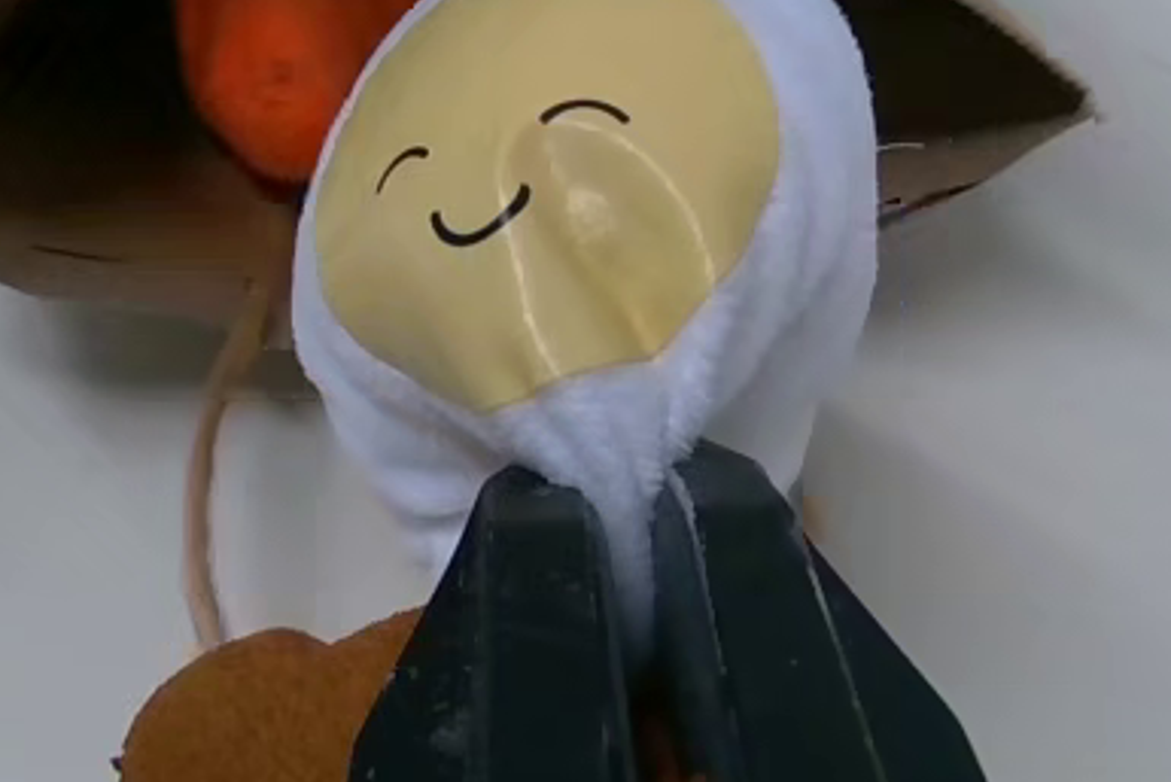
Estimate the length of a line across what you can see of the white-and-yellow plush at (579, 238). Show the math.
Physical size ≈ 6.0 cm
Edges: (330, 131), (847, 354)
Apparent size = √((847 - 330)² + (354 - 131)²) = 563 px
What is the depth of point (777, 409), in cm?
10.9
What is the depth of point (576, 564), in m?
0.074
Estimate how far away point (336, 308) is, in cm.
11.8
